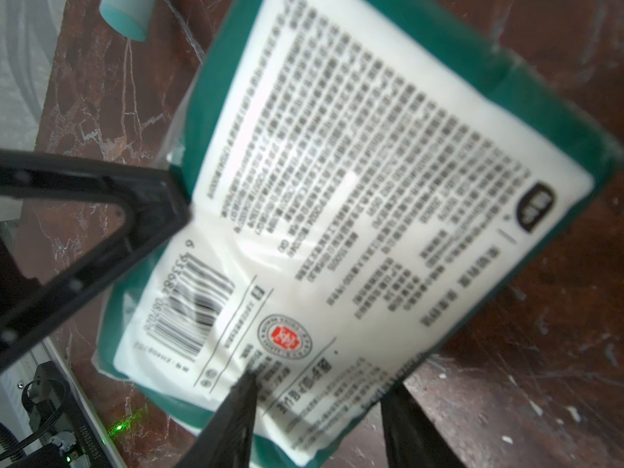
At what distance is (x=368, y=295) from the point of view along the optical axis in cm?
7.1

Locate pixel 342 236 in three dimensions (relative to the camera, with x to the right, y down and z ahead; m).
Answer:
(0.008, 0.001, 0.068)

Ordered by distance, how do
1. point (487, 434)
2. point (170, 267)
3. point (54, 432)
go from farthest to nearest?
1. point (54, 432)
2. point (487, 434)
3. point (170, 267)

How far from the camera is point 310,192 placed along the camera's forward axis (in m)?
0.066

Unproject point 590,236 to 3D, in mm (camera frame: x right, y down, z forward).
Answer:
(100, 1, 93)

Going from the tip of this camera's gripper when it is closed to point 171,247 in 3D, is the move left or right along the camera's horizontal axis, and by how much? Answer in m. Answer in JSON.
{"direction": "left", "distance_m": 0.044}

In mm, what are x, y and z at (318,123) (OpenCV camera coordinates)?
(1, -24, 61)

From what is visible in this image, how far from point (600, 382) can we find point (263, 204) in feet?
0.433

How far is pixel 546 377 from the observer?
3.92 inches

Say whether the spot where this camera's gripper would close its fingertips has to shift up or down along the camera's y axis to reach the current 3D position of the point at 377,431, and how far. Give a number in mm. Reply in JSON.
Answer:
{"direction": "down", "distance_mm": 40}

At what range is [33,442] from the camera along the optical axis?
251 millimetres

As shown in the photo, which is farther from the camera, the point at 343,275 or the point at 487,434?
the point at 487,434

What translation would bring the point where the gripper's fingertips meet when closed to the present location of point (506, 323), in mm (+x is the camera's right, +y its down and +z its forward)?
(77, -18, 10)

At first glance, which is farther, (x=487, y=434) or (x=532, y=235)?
(x=487, y=434)

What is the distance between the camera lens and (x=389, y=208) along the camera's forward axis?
0.063m

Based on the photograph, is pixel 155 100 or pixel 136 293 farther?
pixel 155 100

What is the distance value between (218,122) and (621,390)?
0.509 ft

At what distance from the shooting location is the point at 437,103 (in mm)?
56

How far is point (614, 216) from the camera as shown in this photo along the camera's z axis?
0.296 feet

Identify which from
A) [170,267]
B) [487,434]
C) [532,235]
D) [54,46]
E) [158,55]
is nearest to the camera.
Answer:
[532,235]

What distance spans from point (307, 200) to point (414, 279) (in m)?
0.033

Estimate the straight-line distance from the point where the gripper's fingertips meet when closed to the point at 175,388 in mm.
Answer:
52

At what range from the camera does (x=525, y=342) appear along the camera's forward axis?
10.2 centimetres

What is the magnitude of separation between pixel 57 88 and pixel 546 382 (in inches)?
16.39

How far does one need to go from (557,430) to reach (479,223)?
9.9 centimetres

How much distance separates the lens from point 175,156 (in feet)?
0.241
